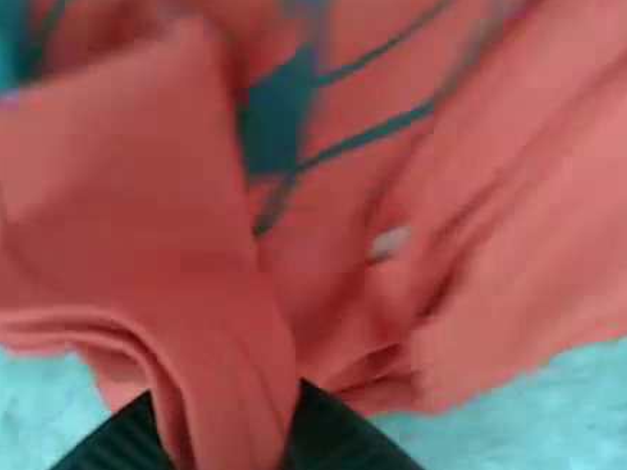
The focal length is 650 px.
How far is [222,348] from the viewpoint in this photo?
0.110m

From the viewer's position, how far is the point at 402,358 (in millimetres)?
176

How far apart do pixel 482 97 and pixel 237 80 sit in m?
0.058

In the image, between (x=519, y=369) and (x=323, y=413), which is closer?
(x=323, y=413)

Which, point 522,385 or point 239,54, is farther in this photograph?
point 522,385

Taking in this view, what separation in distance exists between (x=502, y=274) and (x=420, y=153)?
0.039m

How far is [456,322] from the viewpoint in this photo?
6.81 inches

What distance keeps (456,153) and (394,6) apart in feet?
0.123

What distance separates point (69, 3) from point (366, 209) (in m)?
0.084

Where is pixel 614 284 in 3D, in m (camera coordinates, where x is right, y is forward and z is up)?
(0.079, 0.177, -0.013)

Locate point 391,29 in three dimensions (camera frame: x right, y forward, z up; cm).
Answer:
(1.8, 15.5, 4.7)

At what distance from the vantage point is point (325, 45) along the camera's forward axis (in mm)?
154

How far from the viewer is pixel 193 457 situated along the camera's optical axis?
0.105m

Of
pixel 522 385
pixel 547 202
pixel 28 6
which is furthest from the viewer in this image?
pixel 522 385

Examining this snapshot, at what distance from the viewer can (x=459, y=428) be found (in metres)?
0.203

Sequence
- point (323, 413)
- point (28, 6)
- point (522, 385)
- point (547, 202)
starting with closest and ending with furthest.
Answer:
point (323, 413)
point (28, 6)
point (547, 202)
point (522, 385)

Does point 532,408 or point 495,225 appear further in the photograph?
point 532,408

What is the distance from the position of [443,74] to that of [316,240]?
50 mm

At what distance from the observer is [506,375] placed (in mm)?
183

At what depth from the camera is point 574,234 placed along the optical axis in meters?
0.172

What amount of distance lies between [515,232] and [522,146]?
0.071 ft

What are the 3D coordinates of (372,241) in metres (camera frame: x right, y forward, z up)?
(0.015, 0.170, -0.002)

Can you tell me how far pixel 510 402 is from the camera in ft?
0.661
